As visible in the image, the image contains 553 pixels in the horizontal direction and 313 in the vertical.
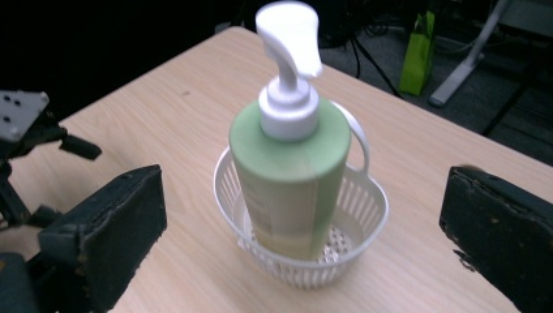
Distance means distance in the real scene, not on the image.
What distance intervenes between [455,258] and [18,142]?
45.5cm

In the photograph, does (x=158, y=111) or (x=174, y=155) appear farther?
(x=158, y=111)

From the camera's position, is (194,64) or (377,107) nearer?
(377,107)

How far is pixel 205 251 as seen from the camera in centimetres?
32.8

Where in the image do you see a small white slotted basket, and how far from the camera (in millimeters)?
[367, 221], 274 millimeters

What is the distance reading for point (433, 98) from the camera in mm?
1318

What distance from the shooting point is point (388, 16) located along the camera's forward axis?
6.149 ft

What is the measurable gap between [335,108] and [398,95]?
133.2 cm

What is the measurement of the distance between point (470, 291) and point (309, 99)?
0.912 ft

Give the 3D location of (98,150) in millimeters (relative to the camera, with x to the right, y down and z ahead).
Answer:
(-223, -7, 354)

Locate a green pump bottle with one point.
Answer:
(290, 179)

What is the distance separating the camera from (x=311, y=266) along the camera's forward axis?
0.223 metres

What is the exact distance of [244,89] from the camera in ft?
1.659

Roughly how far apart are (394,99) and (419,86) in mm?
998

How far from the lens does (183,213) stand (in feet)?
1.178

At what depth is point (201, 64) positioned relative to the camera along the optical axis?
0.561 metres

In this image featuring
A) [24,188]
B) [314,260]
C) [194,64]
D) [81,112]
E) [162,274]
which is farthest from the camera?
[194,64]

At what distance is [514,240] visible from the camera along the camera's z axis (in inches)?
2.56

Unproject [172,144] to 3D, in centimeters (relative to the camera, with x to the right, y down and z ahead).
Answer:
(-15.8, -1.9, 43.4)
